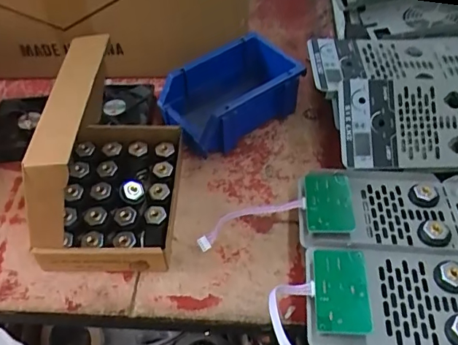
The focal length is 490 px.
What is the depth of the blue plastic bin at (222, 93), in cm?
60.5
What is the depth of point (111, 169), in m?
0.416
